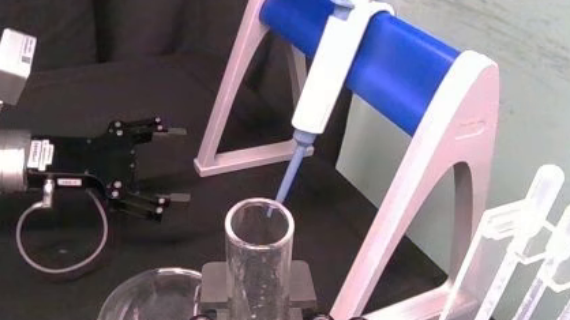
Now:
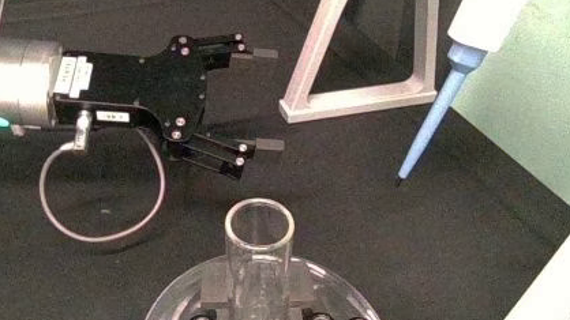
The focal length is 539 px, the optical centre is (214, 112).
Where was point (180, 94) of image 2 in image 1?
[117, 164]
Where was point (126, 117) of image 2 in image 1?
[78, 182]
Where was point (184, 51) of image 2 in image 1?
[119, 132]
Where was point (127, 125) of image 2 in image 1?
[80, 188]
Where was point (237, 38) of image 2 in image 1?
[157, 121]
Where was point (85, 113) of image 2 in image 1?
[49, 181]
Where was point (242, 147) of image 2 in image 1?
[160, 200]
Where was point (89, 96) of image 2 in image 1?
[52, 168]
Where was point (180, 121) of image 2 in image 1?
[117, 184]
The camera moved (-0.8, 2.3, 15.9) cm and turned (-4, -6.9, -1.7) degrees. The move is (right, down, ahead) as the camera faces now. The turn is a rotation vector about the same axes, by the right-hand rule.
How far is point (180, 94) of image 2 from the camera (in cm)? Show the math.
In image 1: (117, 164)
Lens distortion: small
Corrected for the turn = (117, 164) rotated by (4, 6.9, 1.7) degrees = (182, 124)
Shift in y = 124 - 94 = 30 px
Pixels from centre = 124 - 112 = 12 px
Depth = (focal length * move down - pixels from centre * move ahead) / shift = (539 * 2.3 - 12 * 15.9) / 30 = (1239.7 - 190.8) / 30 = 1048.9 / 30 = 35.0 cm
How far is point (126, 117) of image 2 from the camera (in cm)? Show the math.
In image 1: (78, 182)
Lens distortion: small
Corrected for the turn = (78, 182) rotated by (4, 6.9, 1.7) degrees = (145, 140)
Shift in y = 140 - 117 = 23 px
Pixels from centre = 140 - 112 = 28 px
Depth = (focal length * move down - pixels from centre * move ahead) / shift = (539 * 2.3 - 28 * 15.9) / 23 = (1239.7 - 445.2) / 23 = 794.5 / 23 = 34.5 cm
